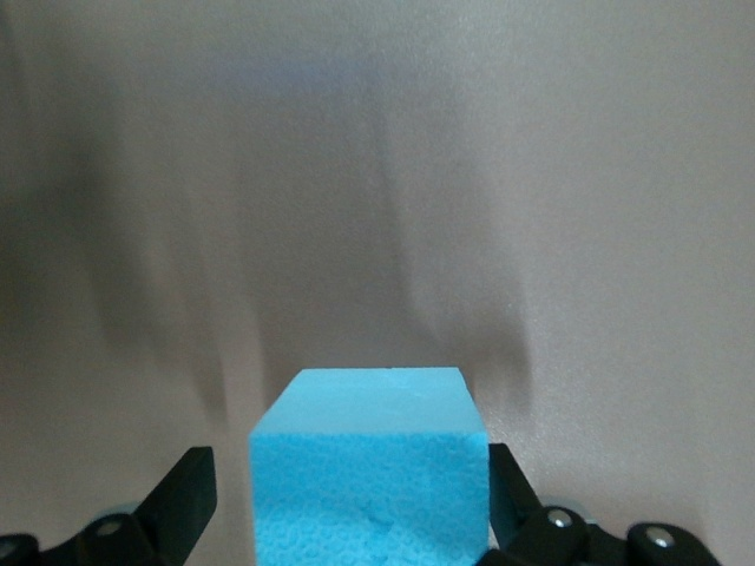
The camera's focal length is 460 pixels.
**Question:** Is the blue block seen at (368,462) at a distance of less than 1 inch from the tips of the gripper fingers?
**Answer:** no

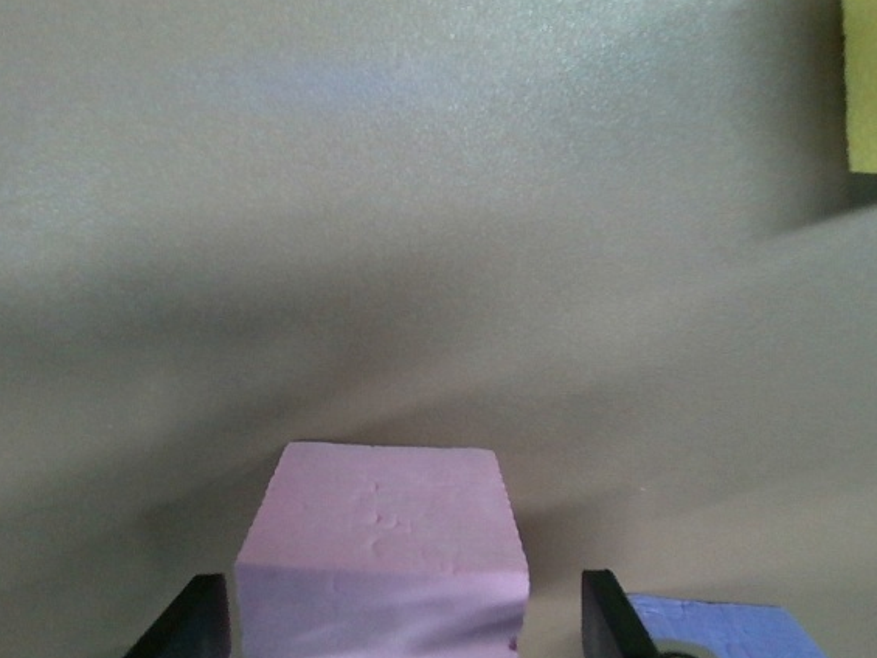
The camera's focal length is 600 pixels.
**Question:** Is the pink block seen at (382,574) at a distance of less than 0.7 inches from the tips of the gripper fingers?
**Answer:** no

